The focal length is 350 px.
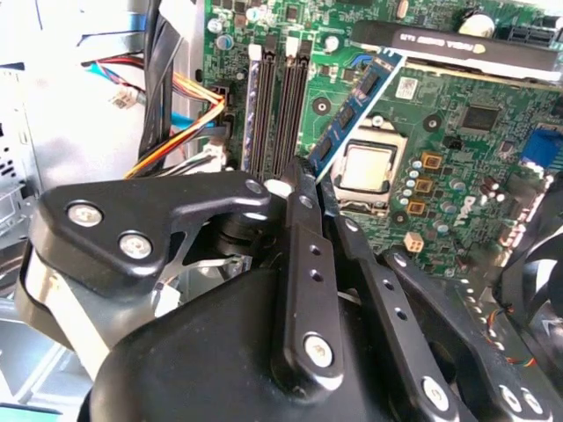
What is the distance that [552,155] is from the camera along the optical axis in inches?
8.43

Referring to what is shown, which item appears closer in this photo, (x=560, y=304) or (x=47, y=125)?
(x=560, y=304)

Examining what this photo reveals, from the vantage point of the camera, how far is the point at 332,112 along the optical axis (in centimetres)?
23.5

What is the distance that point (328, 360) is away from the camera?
6.8 cm

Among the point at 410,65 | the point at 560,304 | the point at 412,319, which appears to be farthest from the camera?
the point at 560,304

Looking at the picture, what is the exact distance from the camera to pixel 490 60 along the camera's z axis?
14.9cm

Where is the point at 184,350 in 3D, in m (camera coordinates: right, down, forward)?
(-0.018, 0.026, 0.064)

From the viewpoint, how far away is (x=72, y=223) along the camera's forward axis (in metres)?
0.072

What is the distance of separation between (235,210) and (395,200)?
0.605ft

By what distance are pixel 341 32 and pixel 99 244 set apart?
7.72 inches

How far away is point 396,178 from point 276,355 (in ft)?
0.689

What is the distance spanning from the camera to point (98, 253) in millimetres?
70

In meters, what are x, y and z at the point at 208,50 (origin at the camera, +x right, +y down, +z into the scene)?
(-0.045, -0.100, 0.219)

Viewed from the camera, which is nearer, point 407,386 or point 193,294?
point 407,386

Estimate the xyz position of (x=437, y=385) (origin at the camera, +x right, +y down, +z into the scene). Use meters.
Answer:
(0.032, 0.036, 0.071)

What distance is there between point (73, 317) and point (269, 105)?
185mm

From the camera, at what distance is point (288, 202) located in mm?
127

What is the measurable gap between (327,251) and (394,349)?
0.034 meters

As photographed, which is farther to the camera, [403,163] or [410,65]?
[403,163]

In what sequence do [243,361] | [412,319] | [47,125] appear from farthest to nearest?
[47,125], [412,319], [243,361]

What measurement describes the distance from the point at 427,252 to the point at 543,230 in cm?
8.9

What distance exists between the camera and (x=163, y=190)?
0.094m

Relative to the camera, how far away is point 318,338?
0.072 m
